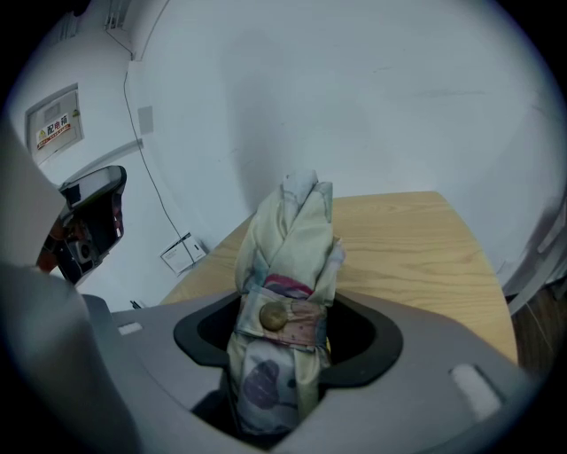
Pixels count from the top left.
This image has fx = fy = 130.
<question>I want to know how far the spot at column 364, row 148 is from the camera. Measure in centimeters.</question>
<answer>26</answer>
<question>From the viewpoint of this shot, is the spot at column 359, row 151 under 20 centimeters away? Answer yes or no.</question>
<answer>no</answer>
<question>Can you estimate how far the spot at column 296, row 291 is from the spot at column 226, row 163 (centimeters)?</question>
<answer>57</answer>
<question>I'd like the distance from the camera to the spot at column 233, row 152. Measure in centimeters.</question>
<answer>45</answer>
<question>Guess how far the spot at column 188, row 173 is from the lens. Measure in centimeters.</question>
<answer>67</answer>
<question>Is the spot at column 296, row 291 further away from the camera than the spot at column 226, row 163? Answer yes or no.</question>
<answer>no</answer>
